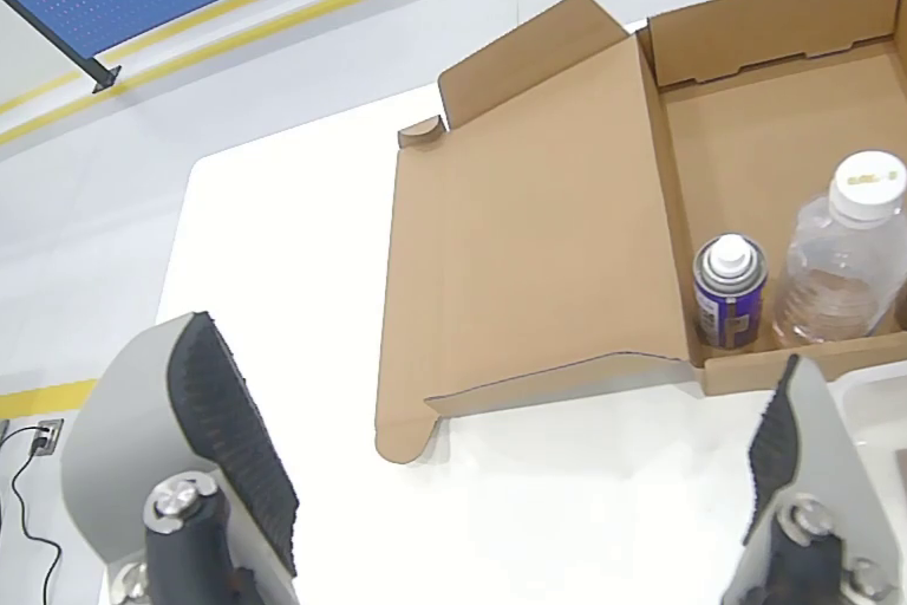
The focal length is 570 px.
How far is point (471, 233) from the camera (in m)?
0.514
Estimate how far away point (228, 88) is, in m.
2.231
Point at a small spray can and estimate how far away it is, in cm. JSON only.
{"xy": [730, 270], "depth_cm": 34.0}
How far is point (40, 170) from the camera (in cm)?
243.0
